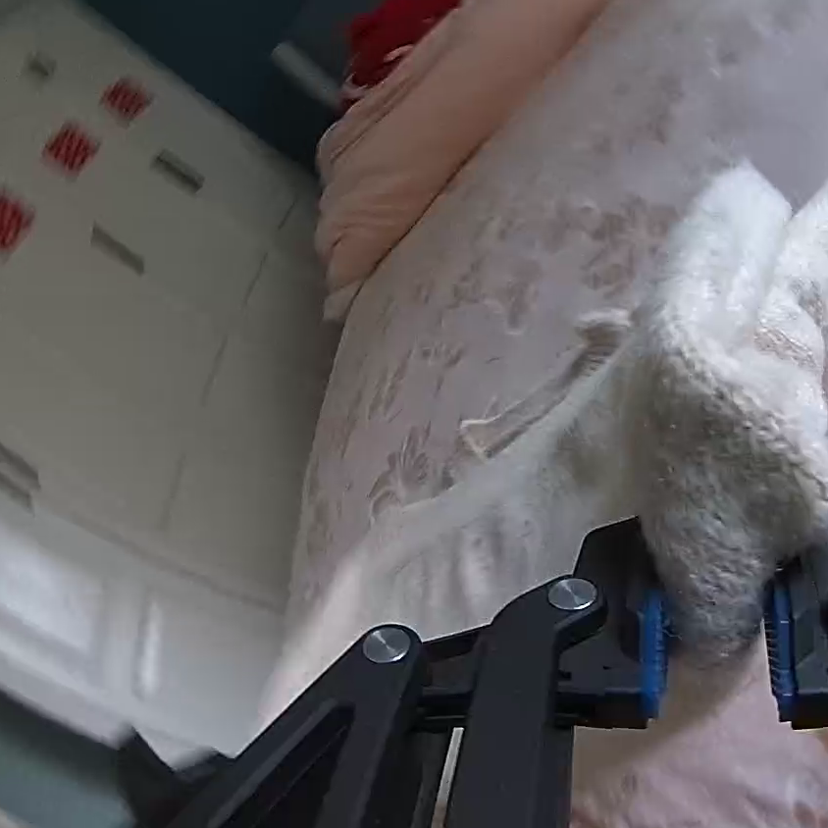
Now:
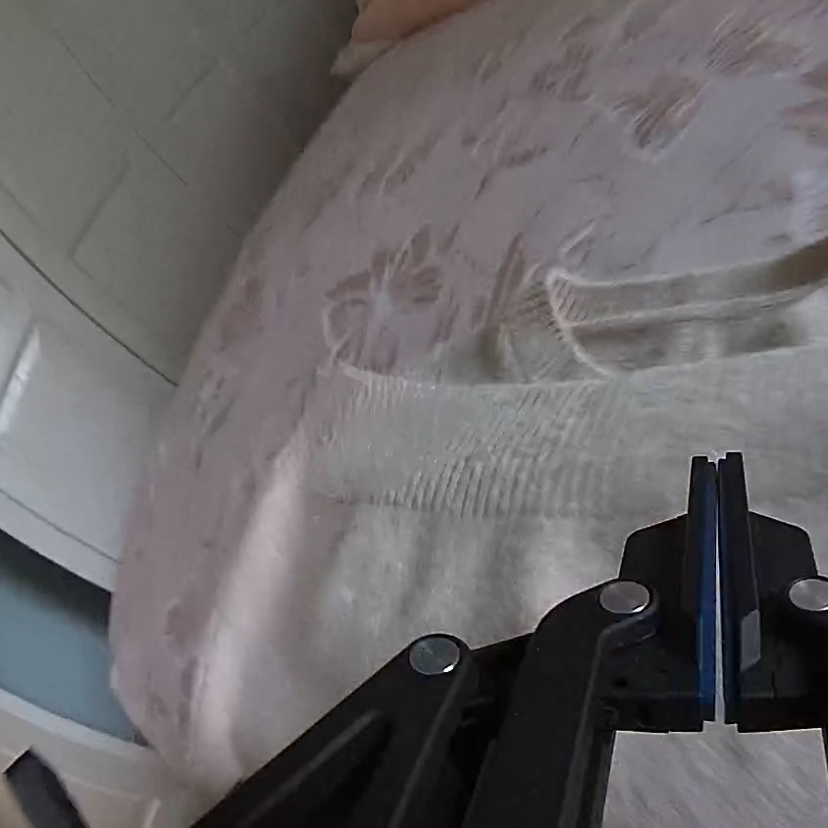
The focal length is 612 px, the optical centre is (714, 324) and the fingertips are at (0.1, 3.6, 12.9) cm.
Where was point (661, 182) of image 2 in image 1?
[526, 349]
